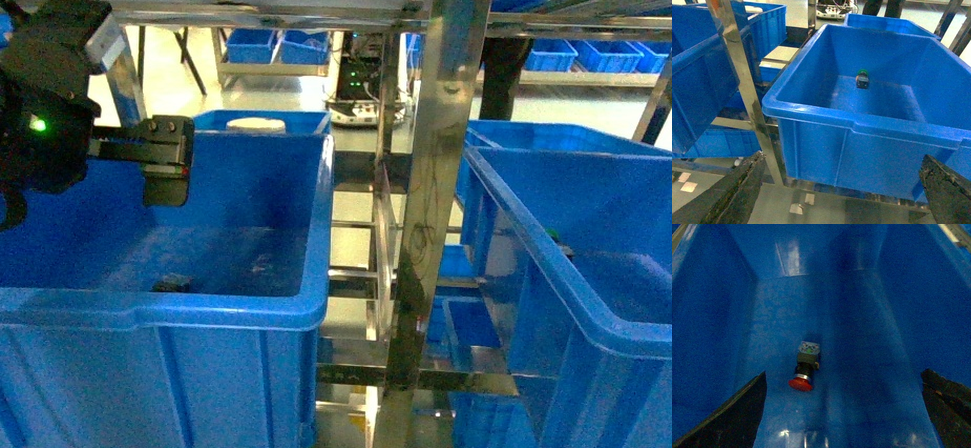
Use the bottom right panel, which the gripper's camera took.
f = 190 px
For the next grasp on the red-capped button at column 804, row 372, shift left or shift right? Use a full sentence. The red-capped button at column 804, row 372 lies to the gripper's left.
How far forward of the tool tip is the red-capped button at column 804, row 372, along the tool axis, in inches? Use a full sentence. Ignoring sideways offset, the red-capped button at column 804, row 372 is ahead of the fingertips along the approach axis by 6.0 in.
